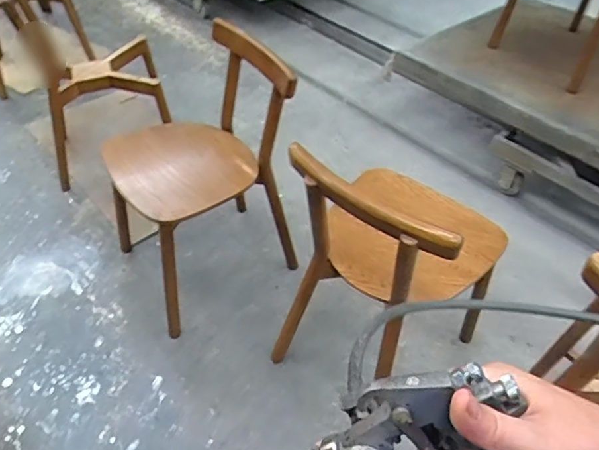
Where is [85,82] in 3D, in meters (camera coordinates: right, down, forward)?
(-0.838, -0.558, 2.018)

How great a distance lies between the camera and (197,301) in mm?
1687

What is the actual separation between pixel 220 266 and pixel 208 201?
42.6 centimetres

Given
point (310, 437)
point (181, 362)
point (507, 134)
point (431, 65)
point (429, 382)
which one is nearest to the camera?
point (429, 382)

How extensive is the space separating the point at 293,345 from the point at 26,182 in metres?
1.40

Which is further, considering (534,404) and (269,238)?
(269,238)

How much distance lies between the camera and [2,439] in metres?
1.39

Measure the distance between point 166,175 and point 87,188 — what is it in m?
0.87

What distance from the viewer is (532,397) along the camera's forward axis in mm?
310

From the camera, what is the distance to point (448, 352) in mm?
1611

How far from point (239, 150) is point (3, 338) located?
3.096 ft

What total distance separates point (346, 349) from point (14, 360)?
102.0 cm

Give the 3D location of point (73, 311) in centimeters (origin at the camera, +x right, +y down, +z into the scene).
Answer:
(-74.7, 28.7, 170.7)

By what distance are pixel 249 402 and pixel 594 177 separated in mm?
1286

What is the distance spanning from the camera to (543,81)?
80.55 inches

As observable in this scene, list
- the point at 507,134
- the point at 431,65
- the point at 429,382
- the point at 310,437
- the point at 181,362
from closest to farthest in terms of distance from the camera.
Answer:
1. the point at 429,382
2. the point at 310,437
3. the point at 181,362
4. the point at 507,134
5. the point at 431,65

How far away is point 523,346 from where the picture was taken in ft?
5.24

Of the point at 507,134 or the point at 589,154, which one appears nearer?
the point at 589,154

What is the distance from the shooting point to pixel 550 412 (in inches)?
11.97

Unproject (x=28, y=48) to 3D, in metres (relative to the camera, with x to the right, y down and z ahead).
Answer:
(-1.003, -0.650, 1.899)

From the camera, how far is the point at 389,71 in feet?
8.59

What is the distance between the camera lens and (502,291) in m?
1.84
